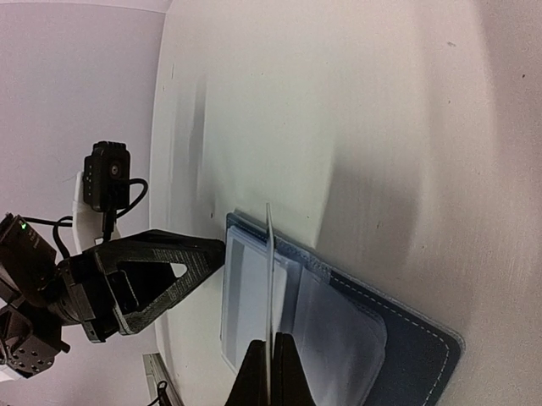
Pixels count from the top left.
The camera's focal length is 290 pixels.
In camera coordinates, the spot at (203, 19) has a depth of 269mm.
The range from the camera to the spot at (19, 283) is 179mm.
Measured in 3D, the distance from the spot at (358, 244) to the spot at (344, 157) is 34mm.
The distance between the lens and the spot at (516, 141) is 54mm.
